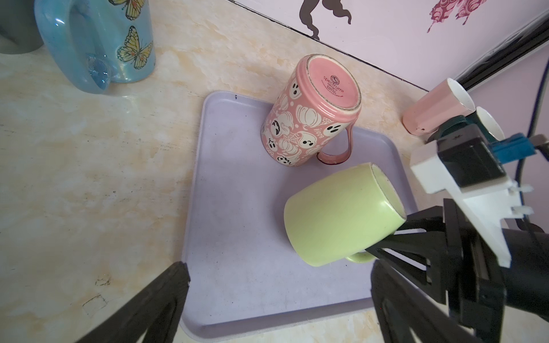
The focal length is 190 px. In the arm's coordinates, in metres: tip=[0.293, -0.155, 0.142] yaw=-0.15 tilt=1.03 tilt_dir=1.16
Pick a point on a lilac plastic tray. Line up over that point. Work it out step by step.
Lilac plastic tray: at (256, 289)
Spot straight below the gripper: (228, 275)
Error right in the picture ≈ 0.031 m
Error up in the picture ≈ -0.012 m
Picture right, in the arm's axes = (cos(yaw), sin(yaw)) = (cos(-0.15), sin(-0.15)) = (0.989, -0.149)
Picture up, in the arm's axes = (-sin(yaw), cos(yaw)) = (0.149, 0.989)
Move = error right * picture right + error up * picture up = 0.031 * (0.989, -0.149) + (-0.012) * (0.149, 0.989) = (0.029, -0.016) m
New position = tip + move = (0.293, -0.155) + (0.029, -0.016) = (0.322, -0.171) m
Distance to move = sqrt(0.029^2 + (-0.016)^2) = 0.033 m
Lined up before moving (within 0.02 m)? 0.033 >= 0.02, so no
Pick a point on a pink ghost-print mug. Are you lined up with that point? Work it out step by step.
Pink ghost-print mug: at (317, 105)
Spot straight below the gripper: (228, 275)
Error right in the picture ≈ 0.049 m
Error up in the picture ≈ 0.137 m
Picture right, in the arm's axes = (cos(yaw), sin(yaw)) = (cos(-0.15), sin(-0.15)) = (0.989, -0.149)
Picture up, in the arm's axes = (-sin(yaw), cos(yaw)) = (0.149, 0.989)
Move = error right * picture right + error up * picture up = 0.049 * (0.989, -0.149) + 0.137 * (0.149, 0.989) = (0.069, 0.128) m
New position = tip + move = (0.293, -0.155) + (0.069, 0.128) = (0.362, -0.027) m
Distance to move = sqrt(0.069^2 + 0.128^2) = 0.145 m
Lined up (within 0.02 m)? 0.145 >= 0.02, so no
